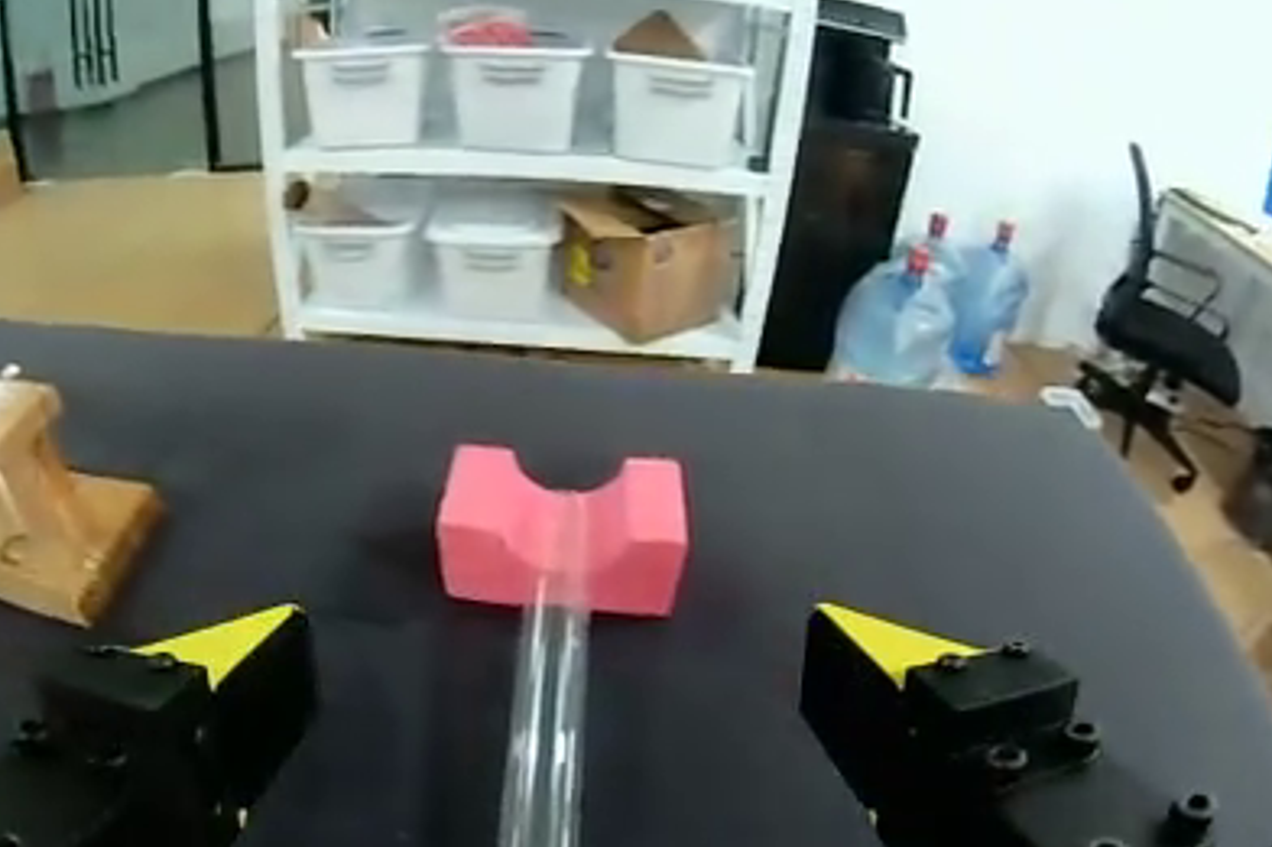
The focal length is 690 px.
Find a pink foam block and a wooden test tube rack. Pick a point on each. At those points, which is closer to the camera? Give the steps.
Pink foam block: pixel (498, 527), depth ≈ 21.5 cm
Wooden test tube rack: pixel (56, 530), depth ≈ 19.0 cm
Comparison: 19.0 < 21.5
Answer: wooden test tube rack
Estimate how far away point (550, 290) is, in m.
1.74
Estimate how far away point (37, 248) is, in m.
2.33
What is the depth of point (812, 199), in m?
1.58
